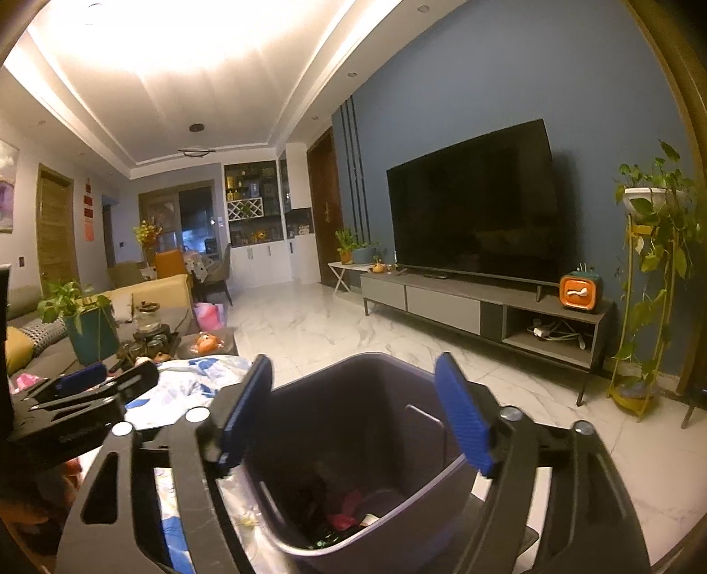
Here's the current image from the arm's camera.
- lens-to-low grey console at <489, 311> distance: 1.26 m.
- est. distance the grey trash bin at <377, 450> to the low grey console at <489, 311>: 1.10 m.
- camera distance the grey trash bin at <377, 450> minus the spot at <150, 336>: -0.53 m.
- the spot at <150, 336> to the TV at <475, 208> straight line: 1.79 m.
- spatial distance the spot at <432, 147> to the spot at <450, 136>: 0.22 m.
